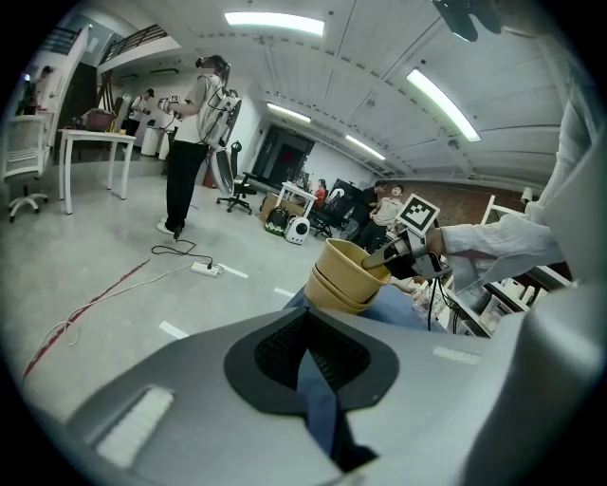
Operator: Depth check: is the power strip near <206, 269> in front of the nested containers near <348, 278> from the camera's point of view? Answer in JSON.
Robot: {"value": false}
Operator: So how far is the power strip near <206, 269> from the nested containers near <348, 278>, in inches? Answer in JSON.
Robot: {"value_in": 43.2}
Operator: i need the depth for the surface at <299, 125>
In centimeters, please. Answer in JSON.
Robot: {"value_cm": 389.8}
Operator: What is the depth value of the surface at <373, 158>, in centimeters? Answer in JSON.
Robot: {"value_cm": 399.8}
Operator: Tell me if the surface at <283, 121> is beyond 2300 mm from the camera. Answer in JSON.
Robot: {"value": true}
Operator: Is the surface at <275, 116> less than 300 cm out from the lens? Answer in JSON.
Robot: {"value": false}
